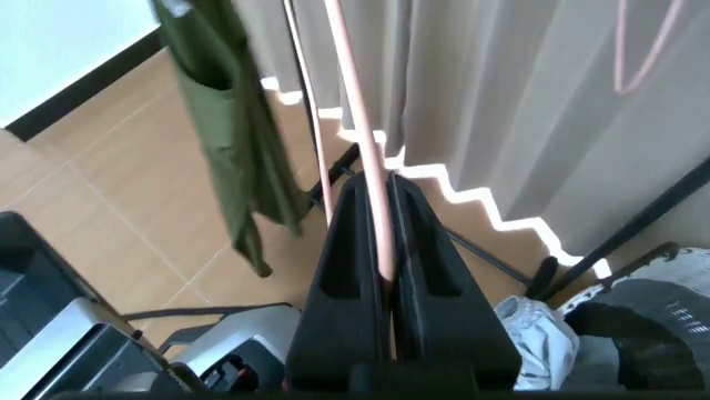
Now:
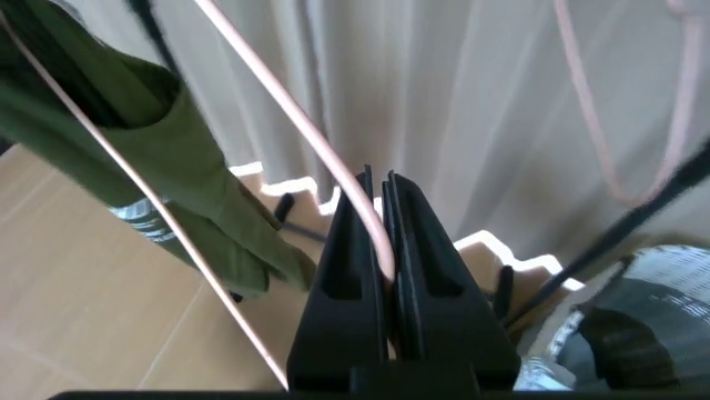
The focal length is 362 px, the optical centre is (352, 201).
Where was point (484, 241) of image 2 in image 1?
[535, 228]
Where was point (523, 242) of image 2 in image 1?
[572, 235]
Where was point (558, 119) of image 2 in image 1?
[637, 107]
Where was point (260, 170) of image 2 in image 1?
[340, 116]
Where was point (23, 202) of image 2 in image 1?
[144, 106]
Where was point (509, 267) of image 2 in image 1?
[554, 258]
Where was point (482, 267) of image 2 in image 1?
[526, 252]
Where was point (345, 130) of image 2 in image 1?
[422, 88]
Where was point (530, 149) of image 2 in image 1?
[602, 136]
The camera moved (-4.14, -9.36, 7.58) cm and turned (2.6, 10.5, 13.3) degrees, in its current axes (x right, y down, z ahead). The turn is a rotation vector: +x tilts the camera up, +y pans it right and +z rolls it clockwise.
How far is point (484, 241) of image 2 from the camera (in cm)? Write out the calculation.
Match in image 1: (535, 228)
Lens distortion: small
Without the rotation = (535, 228) rotated by (-2.6, -10.5, -13.3) degrees = (462, 209)
Shift in y = 209 - 241 = -32 px
Pixels from centre = 209 - 201 = 8 px
Depth = (focal length * move down - pixels from centre * move ahead) / shift = (362 * (-9.36) - 8 * 7.58) / (-32) = (-3388.32 - 60.64) / (-32) = -3448.96 / (-32) = 107.8 cm
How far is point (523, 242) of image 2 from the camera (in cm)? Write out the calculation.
Match in image 1: (572, 235)
Lens distortion: small
Without the rotation = (572, 235) rotated by (-2.6, -10.5, -13.3) degrees = (494, 208)
Shift in y = 208 - 242 = -34 px
Pixels from centre = 208 - 201 = 7 px
Depth = (focal length * move down - pixels from centre * move ahead) / shift = (362 * (-9.36) - 7 * 7.58) / (-34) = (-3388.32 - 53.06) / (-34) = -3441.38 / (-34) = 101.2 cm
